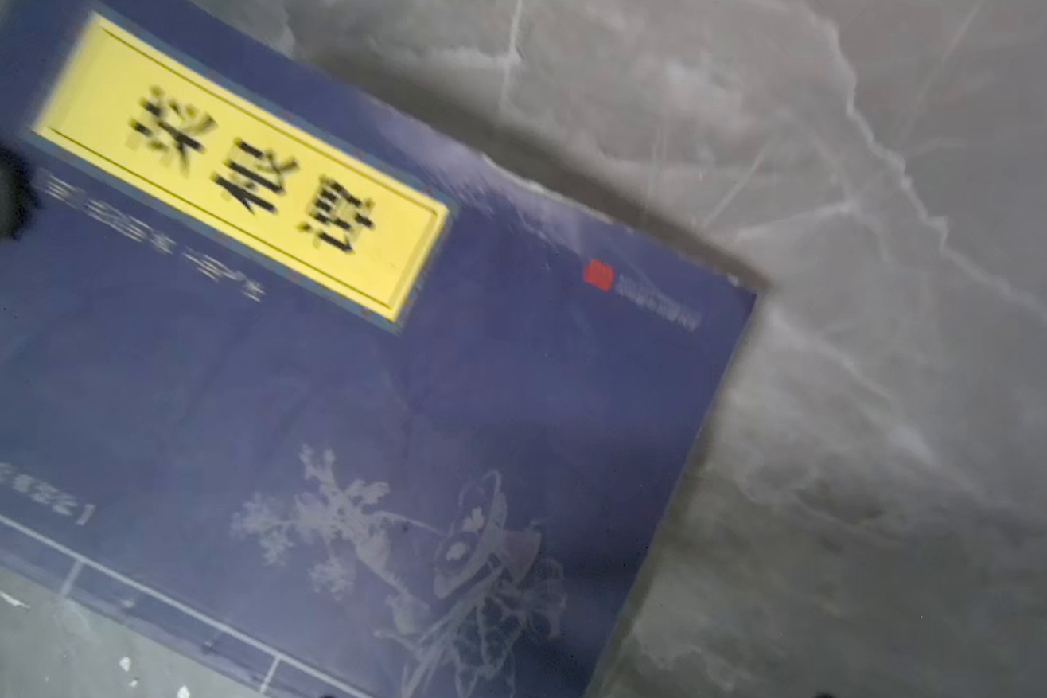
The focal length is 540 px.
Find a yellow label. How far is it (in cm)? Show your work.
Pixel: (177, 137)
Opposite edges: (62, 71), (420, 269)
Size in pixels = √((420 - 62)² + (269 - 71)²) = 409 px
Real size ≈ 9.4 cm
Distance from the camera = focal length × real size / size in pixels = 540 × 9.4 / 409 = 12.4 cm
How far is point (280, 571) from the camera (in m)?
0.126
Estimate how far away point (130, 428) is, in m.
0.125
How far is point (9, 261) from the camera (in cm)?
12.5
